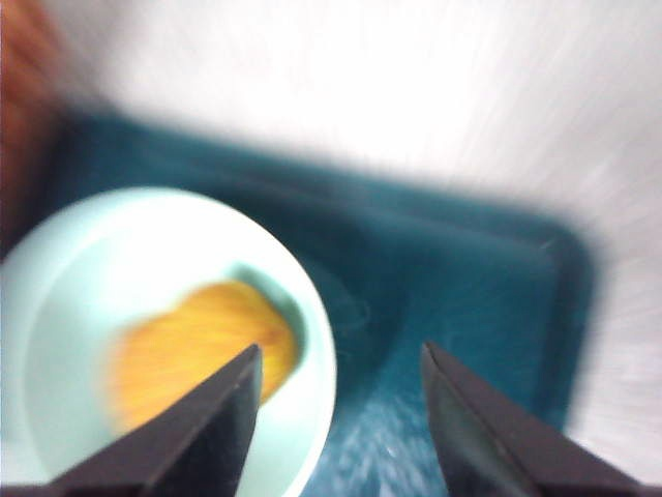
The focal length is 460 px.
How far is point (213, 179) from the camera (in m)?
0.22
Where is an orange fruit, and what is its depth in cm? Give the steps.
Location: (197, 347)
Edge pixels: (108, 369), (292, 332)
Size in pixels = √((292 − 108)² + (369 − 332)²) = 188 px
Physical size ≈ 6.9 cm
Distance from the camera = focal length × physical size / size in pixels = 460 × 6.9 / 188 = 16.9 cm
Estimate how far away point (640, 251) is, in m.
0.19
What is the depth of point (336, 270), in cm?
20.8
